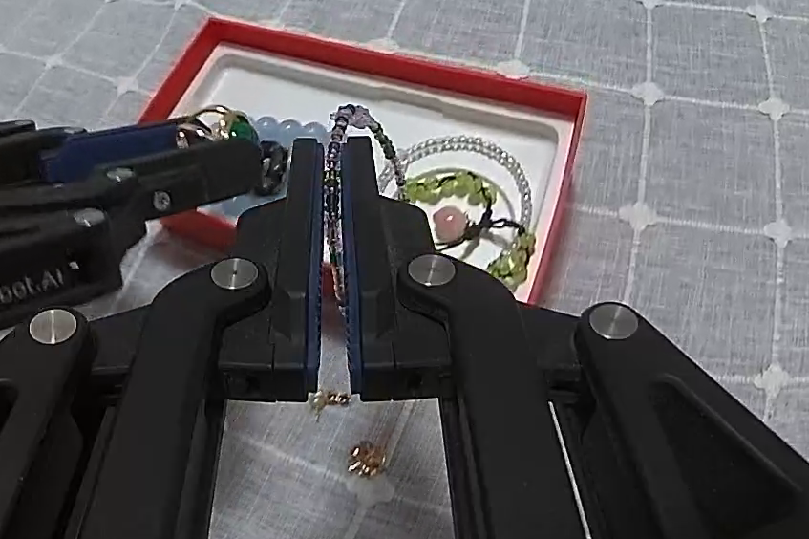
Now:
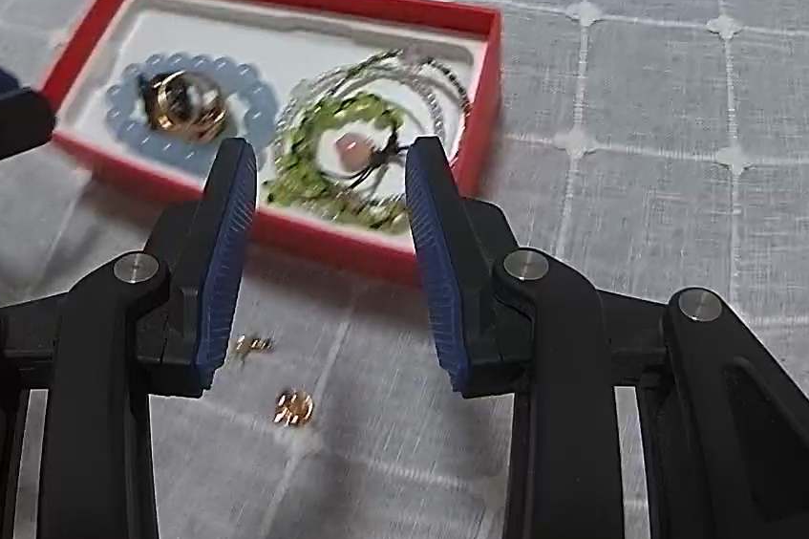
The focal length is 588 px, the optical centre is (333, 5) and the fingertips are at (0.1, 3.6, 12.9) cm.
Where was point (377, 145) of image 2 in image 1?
[472, 220]
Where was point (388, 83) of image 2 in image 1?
[477, 158]
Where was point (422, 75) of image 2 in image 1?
[510, 152]
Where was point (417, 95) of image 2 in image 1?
[506, 171]
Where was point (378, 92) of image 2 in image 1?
[471, 168]
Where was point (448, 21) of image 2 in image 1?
[535, 101]
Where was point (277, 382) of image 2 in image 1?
[352, 435]
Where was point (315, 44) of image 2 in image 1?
[403, 115]
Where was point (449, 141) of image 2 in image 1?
[535, 217]
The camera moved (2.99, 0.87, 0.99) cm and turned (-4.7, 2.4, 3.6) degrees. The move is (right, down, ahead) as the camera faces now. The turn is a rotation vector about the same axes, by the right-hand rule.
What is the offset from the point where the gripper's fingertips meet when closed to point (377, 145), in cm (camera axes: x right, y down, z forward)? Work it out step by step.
Match in image 1: (472, 220)
Lens distortion: too large to triangulate
Depth ≈ 20.4 cm
Right of the camera ≈ 1.6 cm
Down from the camera ≈ 5.0 cm
Offset = (right, down, depth) - fingertips = (1.6, 5.0, 20.4) - (0.1, 3.6, 12.9) = (1.5, 1.4, 7.5) cm
Between the fingers? no
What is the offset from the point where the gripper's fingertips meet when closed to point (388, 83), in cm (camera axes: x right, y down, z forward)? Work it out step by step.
Match in image 1: (477, 158)
Lens distortion: too large to triangulate
Depth ≈ 21.8 cm
Right of the camera = (x - centre x) · depth / focal length = (388 - 333) · 21.8 / 588 = 2.0 cm
Down from the camera = (y - centre y) · depth / focal length = (83 - 5) · 21.8 / 588 = 2.9 cm
Offset = (right, down, depth) - fingertips = (2.0, 2.9, 21.8) - (0.1, 3.6, 12.9) = (1.9, -0.7, 8.9) cm
Between the fingers? no
